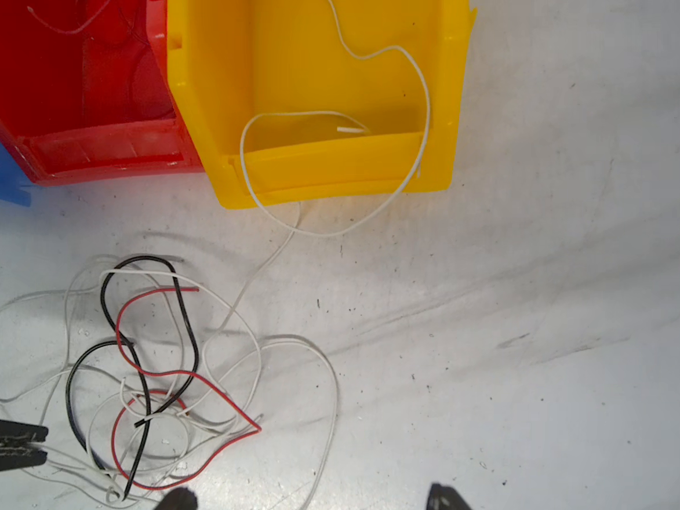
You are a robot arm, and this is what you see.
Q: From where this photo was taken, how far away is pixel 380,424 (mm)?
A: 216
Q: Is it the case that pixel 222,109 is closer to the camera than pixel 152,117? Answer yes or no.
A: yes
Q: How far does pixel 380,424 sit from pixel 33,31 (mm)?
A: 295
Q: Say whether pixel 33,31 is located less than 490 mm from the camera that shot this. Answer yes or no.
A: yes
